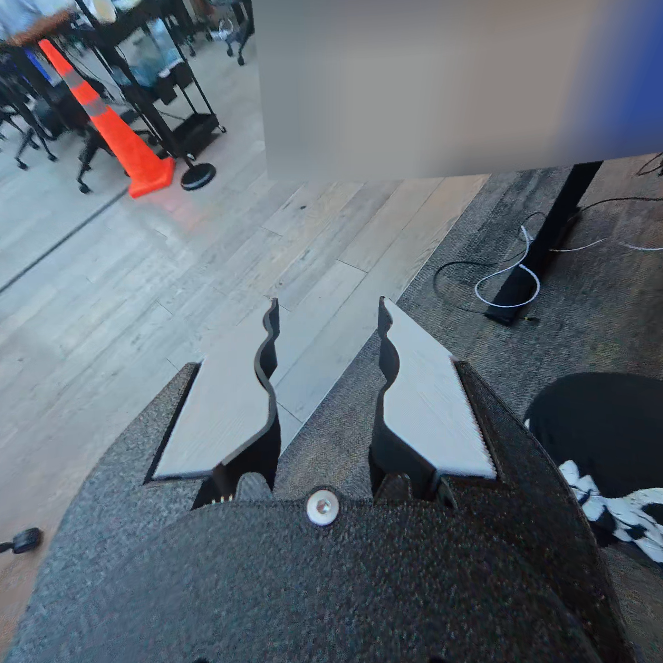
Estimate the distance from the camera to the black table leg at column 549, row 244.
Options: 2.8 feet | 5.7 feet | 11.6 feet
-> 2.8 feet
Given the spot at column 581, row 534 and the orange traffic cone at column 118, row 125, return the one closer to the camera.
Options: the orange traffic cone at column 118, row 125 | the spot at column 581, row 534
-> the spot at column 581, row 534
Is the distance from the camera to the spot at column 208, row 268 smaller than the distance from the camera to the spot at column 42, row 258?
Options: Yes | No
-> Yes
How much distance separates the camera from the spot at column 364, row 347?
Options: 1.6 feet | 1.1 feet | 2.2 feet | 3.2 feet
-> 3.2 feet
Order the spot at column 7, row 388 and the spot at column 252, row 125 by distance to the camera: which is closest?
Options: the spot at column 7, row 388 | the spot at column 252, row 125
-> the spot at column 7, row 388
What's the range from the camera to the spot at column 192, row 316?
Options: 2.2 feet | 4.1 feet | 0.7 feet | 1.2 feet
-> 4.1 feet
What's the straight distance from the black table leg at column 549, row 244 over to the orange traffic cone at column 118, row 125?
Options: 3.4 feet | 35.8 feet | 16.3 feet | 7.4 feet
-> 7.4 feet
